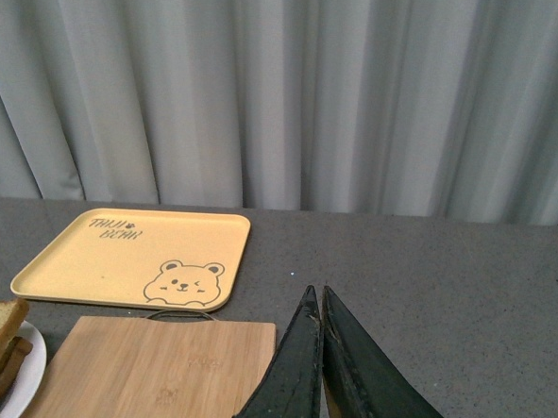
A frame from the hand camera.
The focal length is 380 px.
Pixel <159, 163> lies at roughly 0.69 metres from the camera.
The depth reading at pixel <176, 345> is 0.42 metres.
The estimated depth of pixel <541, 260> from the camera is 0.57 metres.
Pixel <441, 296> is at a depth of 0.51 metres.
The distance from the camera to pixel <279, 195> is 0.70 metres.
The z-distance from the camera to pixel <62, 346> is 0.42 metres.
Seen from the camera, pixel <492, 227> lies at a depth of 0.66 metres.
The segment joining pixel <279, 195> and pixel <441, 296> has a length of 0.32 metres.
